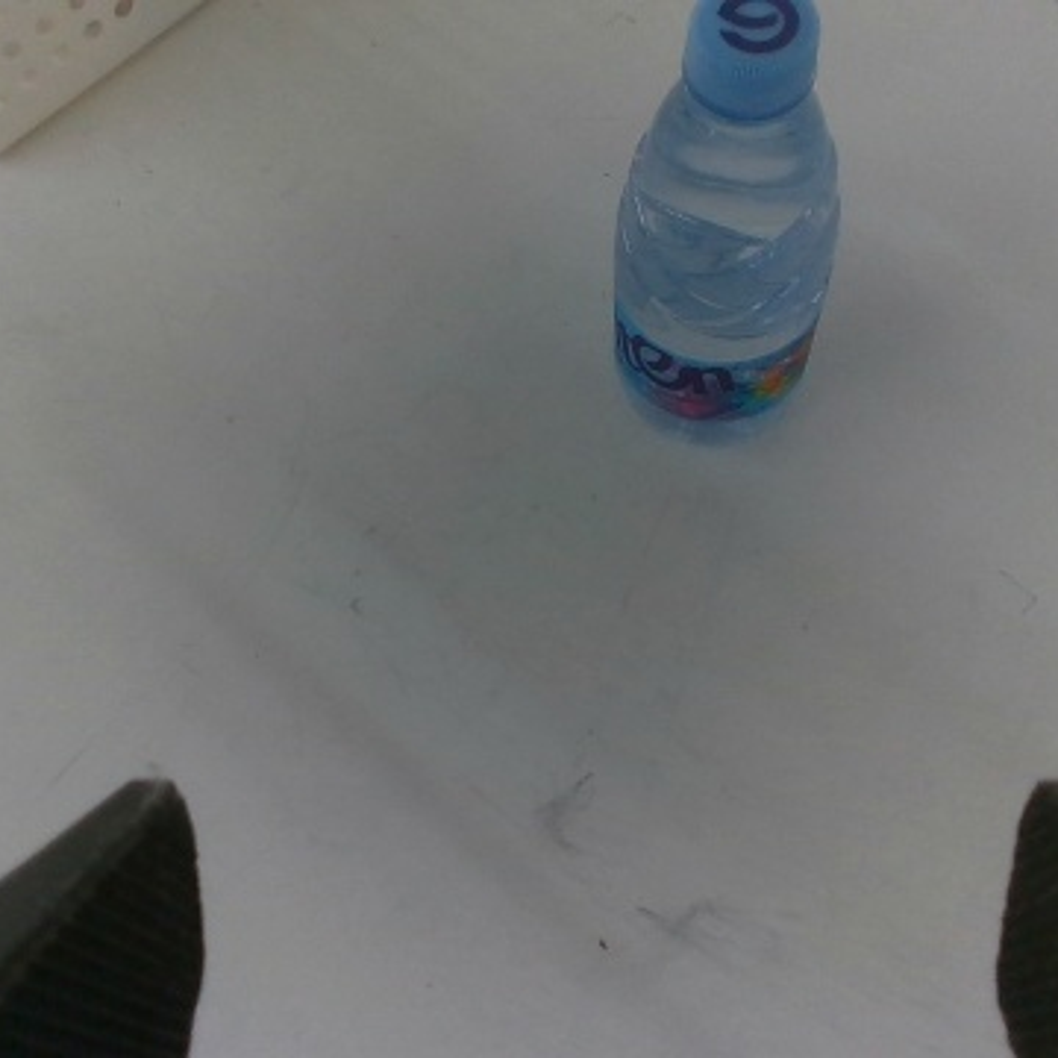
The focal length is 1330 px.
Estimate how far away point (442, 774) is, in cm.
40.3
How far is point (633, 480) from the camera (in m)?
0.437
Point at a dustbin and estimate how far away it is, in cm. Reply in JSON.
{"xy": [57, 60], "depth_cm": 49.3}
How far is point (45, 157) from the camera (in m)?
0.503
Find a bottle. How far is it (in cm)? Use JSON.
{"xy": [724, 218], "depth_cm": 33.8}
